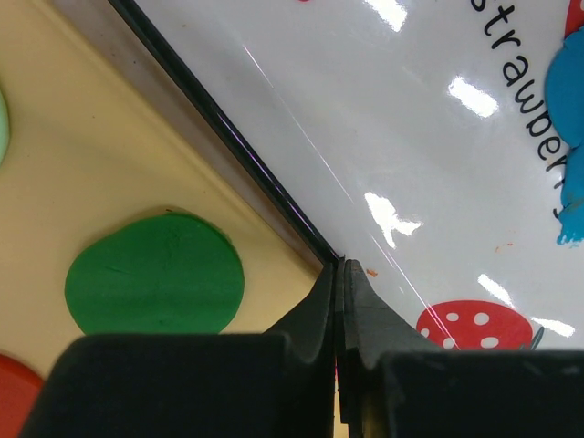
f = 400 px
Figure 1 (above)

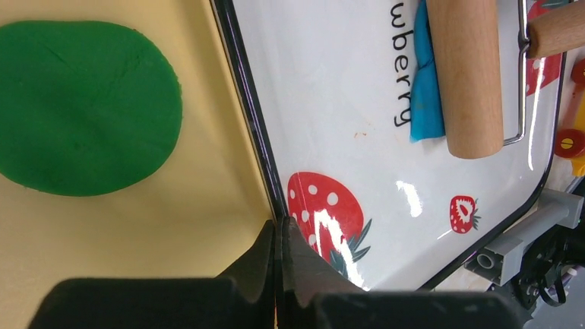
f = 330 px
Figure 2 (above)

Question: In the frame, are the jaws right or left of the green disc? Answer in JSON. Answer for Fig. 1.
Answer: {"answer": "right"}

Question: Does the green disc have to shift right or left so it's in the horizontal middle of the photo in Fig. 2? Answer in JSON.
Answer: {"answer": "right"}

